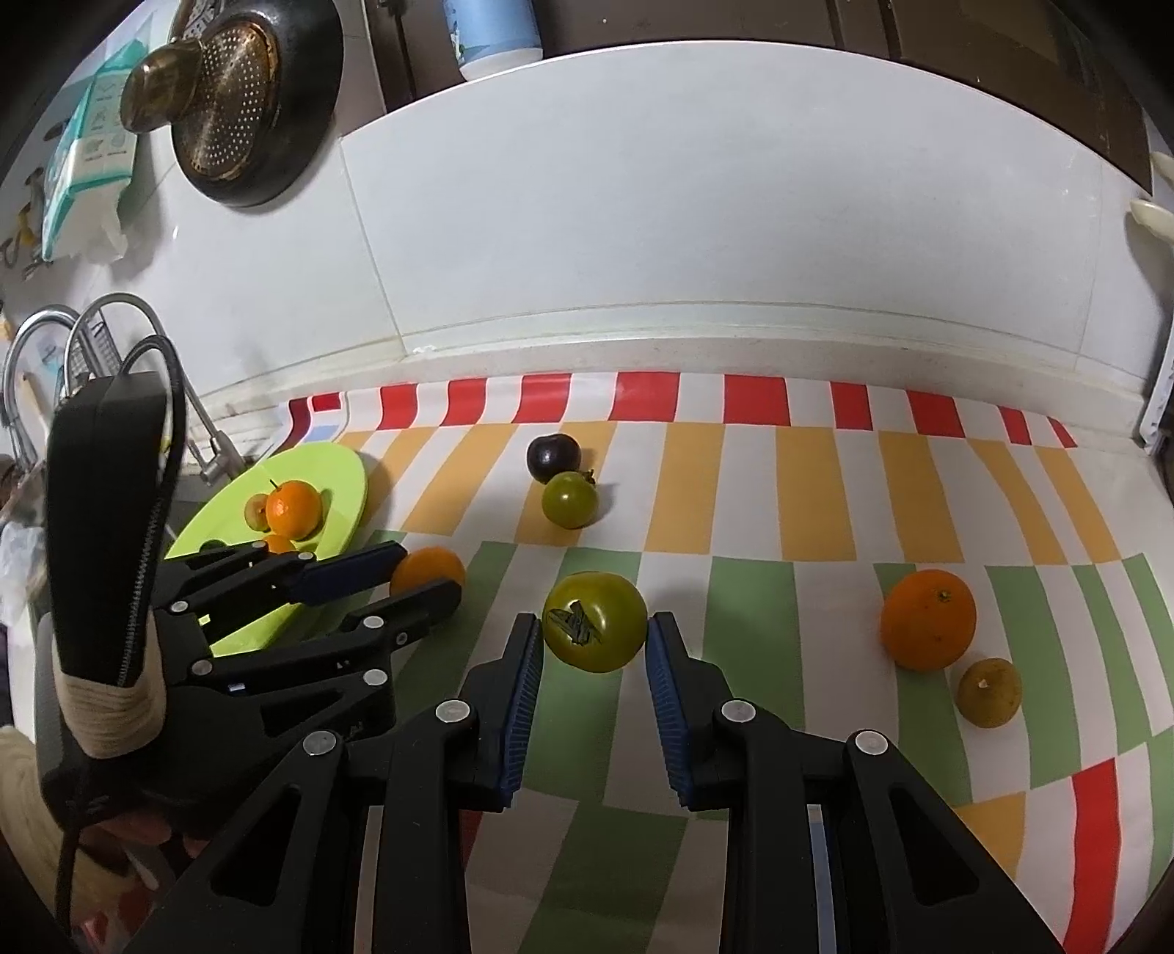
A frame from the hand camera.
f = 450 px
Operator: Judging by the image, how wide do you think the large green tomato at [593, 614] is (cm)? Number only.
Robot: 2.8
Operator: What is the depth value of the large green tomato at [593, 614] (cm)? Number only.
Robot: 11.3
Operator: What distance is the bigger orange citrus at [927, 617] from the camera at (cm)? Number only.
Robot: 12.8
